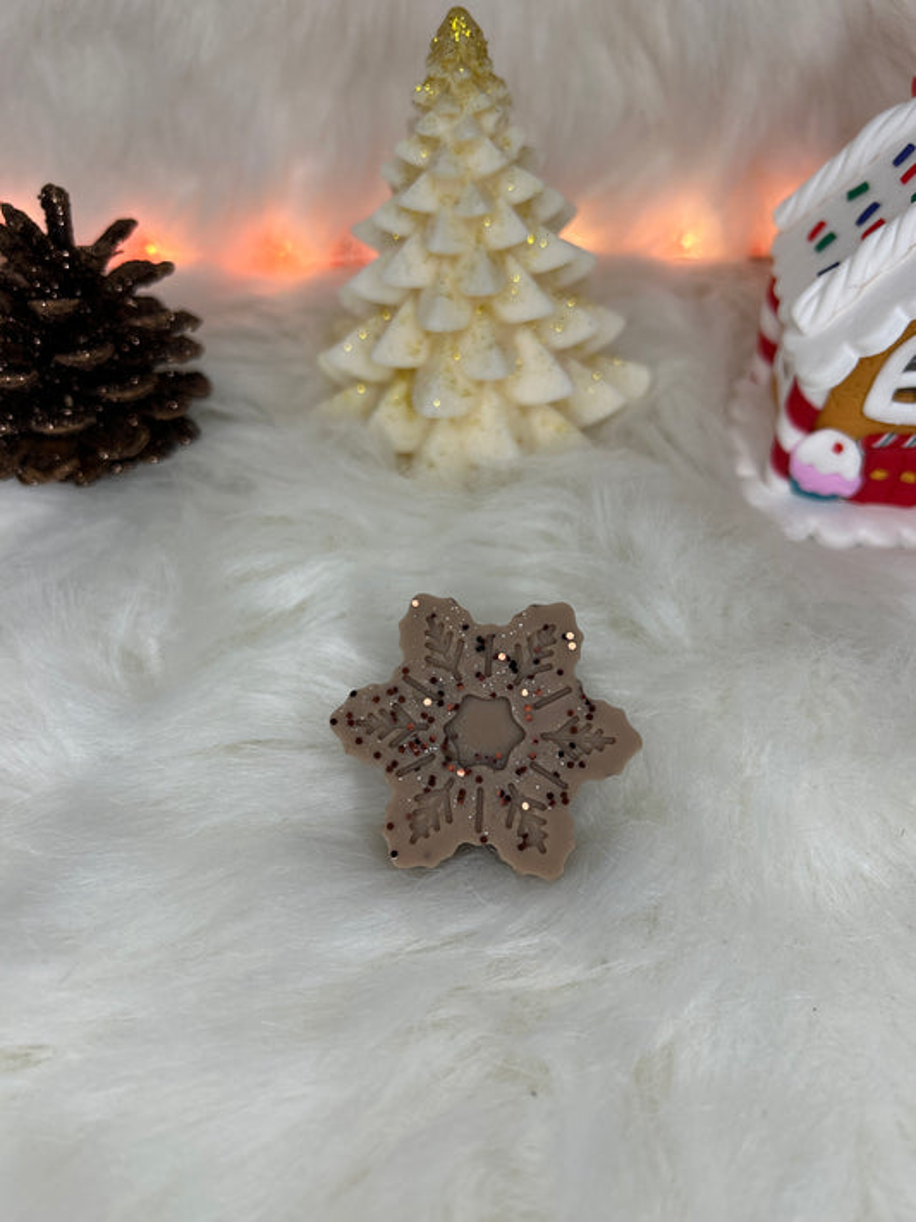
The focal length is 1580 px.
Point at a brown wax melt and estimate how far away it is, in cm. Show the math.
Position in the image: (485, 736)
Endpoints: (427, 595), (543, 877)
Apparent size = √((543 − 427)² + (877 − 595)²) = 305 px
Physical size ≈ 5.3 cm
Distance from the camera = focal length × physical size ÷ apparent size = 1580 × 5.3 ÷ 305 = 27.5 cm
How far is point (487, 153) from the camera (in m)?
0.304
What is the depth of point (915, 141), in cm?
30.8
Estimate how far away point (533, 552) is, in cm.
30.4
